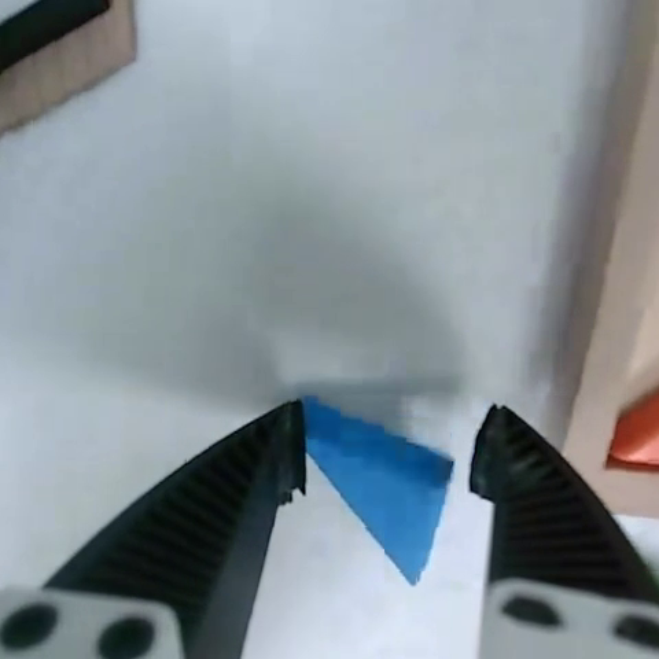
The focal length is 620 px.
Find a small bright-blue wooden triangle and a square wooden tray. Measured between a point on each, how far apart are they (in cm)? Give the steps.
Small bright-blue wooden triangle: pixel (380, 474), depth: about 11.9 cm
Square wooden tray: pixel (655, 206), depth: about 11.7 cm
Difference across the image: about 7.2 cm
Depth difference = 11.9 - 11.7 = 0.2 cm
Total distance = sqrt(difference across the image^2 + depth difference^2) = sqrt(7.2^2 + 0.2^2) = 7.2 cm
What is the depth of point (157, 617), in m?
0.074
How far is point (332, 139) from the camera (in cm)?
11.0
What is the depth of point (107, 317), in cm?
11.7
